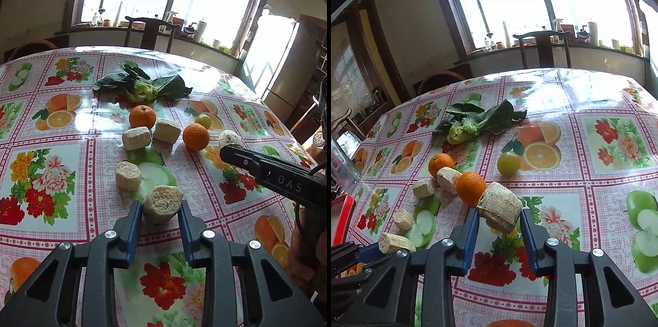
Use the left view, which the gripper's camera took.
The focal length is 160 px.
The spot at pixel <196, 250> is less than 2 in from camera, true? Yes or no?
no
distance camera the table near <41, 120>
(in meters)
about 0.164 m
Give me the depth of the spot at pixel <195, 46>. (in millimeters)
about 1172 mm
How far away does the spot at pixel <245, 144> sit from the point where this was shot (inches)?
about 9.9 in
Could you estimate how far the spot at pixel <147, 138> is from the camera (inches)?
about 6.6 in
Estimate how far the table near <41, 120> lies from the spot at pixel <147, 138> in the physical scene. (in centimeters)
about 16.0 cm
